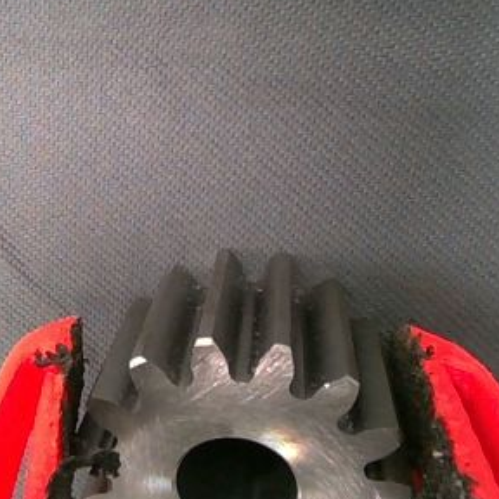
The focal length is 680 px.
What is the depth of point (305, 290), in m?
0.100
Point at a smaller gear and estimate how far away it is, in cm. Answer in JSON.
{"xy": [245, 458], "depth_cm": 8.5}
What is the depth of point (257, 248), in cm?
10.0
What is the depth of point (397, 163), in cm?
9.3
